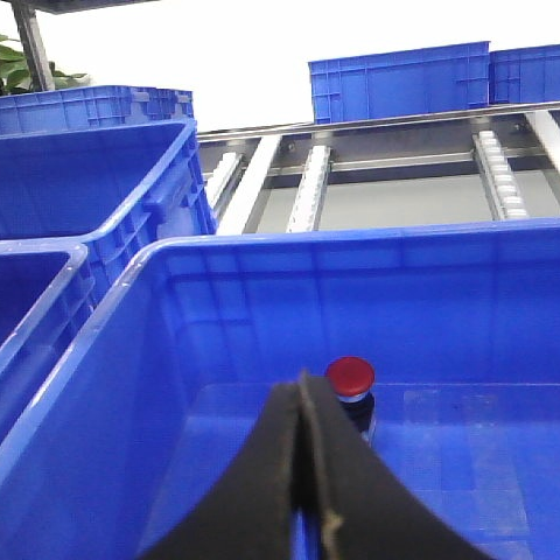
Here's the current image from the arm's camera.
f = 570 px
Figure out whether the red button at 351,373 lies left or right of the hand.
Right

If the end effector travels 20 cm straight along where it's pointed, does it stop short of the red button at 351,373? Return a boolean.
True

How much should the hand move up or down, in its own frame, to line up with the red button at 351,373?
Down 16.1 cm

